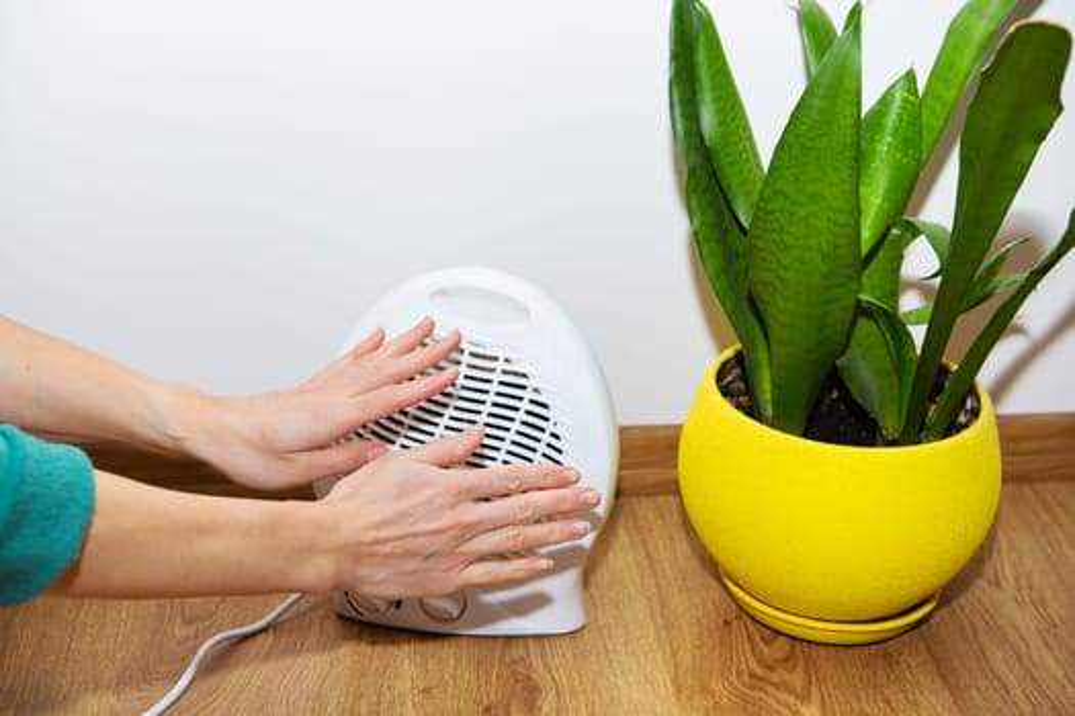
Give me the range from the camera to the pointed green leaf near <809, 234>. A rough figure will do. Reply in plain English.
Answer: The distance from the camera to the pointed green leaf near <809, 234> is 1.2 metres.
Out of the spot at <652, 453> and the white fan heater near <519, 428>, which is closer in? Reply in plain English.
Answer: Of the spot at <652, 453> and the white fan heater near <519, 428>, the one in front from the camera's view is the white fan heater near <519, 428>.
Say the depth of the yellow ceramic planter near <836, 518>. A rough figure will do. Reply in plain English.
Answer: Along the camera's viewing axis, the yellow ceramic planter near <836, 518> is 1.3 metres out.
Would you say the spot at <396, 230> lies more than 3 metres from where the camera is? Yes or no?
Answer: No.
How much distance separates the camera from the spot at <402, 189>? A rough figure will do. Reply in plain English.
Answer: The range from the camera to the spot at <402, 189> is 1.4 metres.
